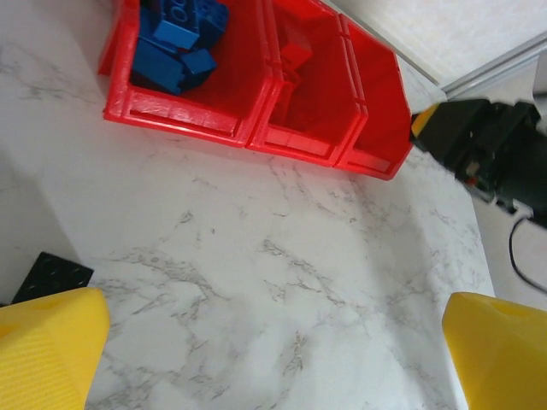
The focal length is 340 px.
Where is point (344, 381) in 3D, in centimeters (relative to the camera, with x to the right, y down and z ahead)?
(7.3, 18.1, 33.7)

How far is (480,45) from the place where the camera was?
2.329 feet

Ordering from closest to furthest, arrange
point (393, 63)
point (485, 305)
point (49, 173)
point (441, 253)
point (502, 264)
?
point (485, 305), point (49, 173), point (393, 63), point (441, 253), point (502, 264)

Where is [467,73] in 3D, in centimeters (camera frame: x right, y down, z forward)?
(46.8, -31.1, 79.3)

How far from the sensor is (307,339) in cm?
32.4

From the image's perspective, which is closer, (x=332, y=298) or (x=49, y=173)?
(x=49, y=173)

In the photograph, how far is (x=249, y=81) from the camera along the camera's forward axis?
0.293 m

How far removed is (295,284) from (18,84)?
278mm

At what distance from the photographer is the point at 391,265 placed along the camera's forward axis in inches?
17.74

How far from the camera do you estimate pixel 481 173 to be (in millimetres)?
243

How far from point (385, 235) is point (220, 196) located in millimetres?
260

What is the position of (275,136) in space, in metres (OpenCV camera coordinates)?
(0.003, -0.065, 0.321)

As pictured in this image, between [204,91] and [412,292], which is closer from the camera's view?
[204,91]

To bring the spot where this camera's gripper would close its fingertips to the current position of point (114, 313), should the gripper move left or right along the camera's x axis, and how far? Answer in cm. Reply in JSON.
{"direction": "left", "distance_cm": 10.9}

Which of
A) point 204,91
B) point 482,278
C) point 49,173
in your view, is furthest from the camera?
point 482,278

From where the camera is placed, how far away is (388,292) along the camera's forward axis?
0.427 meters

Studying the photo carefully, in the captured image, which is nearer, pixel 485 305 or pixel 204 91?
pixel 485 305

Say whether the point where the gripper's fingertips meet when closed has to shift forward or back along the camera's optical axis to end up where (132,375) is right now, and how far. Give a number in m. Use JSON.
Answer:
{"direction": "forward", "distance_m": 0.128}

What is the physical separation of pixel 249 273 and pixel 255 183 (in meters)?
0.092

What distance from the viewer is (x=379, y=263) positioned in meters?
0.432

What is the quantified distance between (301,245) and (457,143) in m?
0.175

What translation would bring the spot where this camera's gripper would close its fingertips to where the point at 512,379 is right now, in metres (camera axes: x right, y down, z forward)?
(0.052, 0.009, -0.022)

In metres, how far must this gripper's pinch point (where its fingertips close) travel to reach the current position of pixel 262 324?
0.218

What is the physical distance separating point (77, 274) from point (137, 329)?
2.35 inches

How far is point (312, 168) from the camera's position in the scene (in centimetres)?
40.4

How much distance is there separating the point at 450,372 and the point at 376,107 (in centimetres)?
38.6

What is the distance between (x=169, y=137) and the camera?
0.294m
